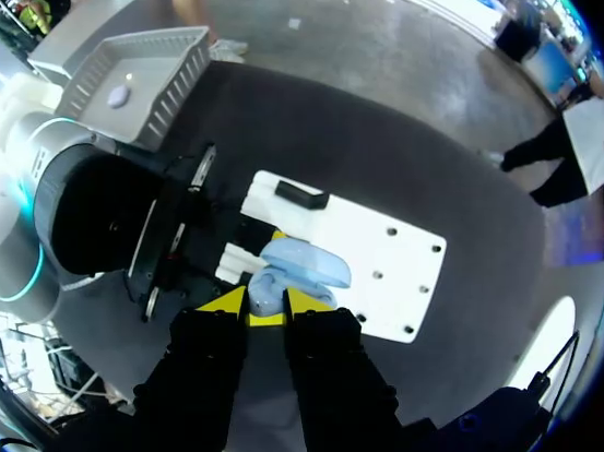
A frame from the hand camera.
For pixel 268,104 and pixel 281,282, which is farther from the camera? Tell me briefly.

That would be pixel 268,104.

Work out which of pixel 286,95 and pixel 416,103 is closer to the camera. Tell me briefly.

That would be pixel 286,95.

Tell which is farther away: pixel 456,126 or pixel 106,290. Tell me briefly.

Pixel 456,126 is more distant.

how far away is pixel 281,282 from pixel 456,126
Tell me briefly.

The distance is about 153 cm.

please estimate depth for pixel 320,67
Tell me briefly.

Roughly 113 cm from the viewpoint.

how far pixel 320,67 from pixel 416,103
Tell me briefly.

They're about 62 cm apart.

